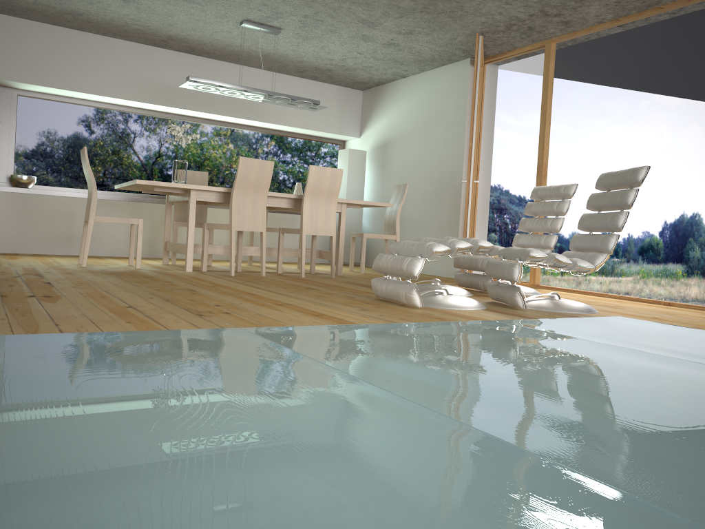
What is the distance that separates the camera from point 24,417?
1.23 m

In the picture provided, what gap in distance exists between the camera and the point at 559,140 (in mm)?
5870

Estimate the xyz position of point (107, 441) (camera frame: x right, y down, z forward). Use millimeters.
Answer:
(-453, 360, 1127)

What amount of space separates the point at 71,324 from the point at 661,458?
6.67 ft

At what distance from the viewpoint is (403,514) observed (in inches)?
35.5

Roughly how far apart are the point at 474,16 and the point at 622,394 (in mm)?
4526

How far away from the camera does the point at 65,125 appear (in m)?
7.01

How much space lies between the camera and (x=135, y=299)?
3.20 metres

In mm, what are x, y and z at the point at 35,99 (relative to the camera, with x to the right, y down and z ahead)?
(-3551, -1642, 6835)

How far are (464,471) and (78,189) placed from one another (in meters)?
6.97

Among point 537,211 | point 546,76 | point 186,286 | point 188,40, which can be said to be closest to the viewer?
point 186,286

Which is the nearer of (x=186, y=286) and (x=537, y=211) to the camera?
(x=186, y=286)

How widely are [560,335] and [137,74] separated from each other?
5887 mm

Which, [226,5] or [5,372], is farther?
[226,5]

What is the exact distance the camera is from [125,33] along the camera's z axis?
261 inches

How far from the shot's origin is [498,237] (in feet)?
69.5

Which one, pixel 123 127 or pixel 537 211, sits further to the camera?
pixel 123 127

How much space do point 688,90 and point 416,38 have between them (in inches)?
102

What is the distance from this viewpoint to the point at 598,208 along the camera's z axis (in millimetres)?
4275

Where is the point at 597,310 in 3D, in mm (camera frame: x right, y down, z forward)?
(1627, 431, 4056)

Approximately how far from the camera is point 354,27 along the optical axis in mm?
6014

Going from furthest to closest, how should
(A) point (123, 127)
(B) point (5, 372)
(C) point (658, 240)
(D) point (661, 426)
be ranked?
(A) point (123, 127), (C) point (658, 240), (B) point (5, 372), (D) point (661, 426)

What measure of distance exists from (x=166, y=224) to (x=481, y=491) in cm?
556
